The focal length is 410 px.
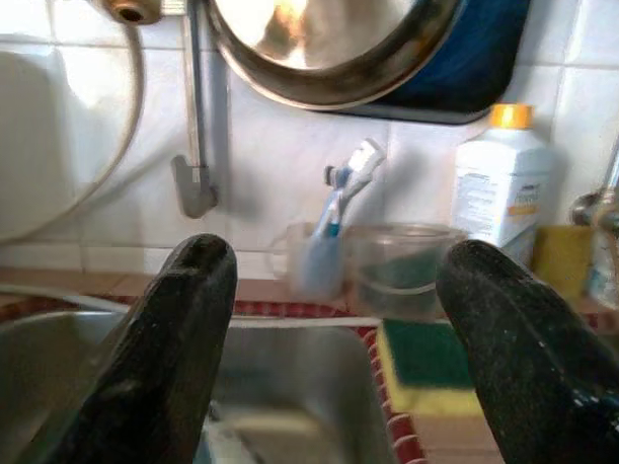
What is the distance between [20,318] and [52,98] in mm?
248

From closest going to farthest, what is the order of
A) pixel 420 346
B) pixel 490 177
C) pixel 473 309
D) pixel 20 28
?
pixel 473 309 < pixel 420 346 < pixel 490 177 < pixel 20 28

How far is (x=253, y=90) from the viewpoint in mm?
466

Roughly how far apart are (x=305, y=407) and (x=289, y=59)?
1.238 ft

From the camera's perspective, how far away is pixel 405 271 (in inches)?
15.85

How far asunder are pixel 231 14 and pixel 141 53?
0.099 m

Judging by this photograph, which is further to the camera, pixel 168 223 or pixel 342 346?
pixel 168 223

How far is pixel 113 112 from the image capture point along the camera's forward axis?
0.472 m

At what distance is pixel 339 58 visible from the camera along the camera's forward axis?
38.2cm

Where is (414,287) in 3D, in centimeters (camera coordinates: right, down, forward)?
(10.4, 5.4, 40.4)

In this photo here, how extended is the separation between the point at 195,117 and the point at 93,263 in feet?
0.784

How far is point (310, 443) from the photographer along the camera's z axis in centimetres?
45.4

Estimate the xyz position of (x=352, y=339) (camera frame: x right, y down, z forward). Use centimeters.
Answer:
(4.4, 11.1, 42.3)

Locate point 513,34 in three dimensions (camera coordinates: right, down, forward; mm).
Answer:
(205, -198, 407)

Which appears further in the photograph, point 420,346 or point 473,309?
point 420,346

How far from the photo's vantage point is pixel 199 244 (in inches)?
3.72

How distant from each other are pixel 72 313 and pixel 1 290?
0.289ft

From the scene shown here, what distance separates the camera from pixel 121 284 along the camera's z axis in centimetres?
49.9

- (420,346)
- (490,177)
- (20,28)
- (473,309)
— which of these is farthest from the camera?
(20,28)

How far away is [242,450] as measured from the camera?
1.236 feet

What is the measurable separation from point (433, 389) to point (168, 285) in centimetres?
27.8

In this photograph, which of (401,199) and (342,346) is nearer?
(342,346)

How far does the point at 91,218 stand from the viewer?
50.6cm
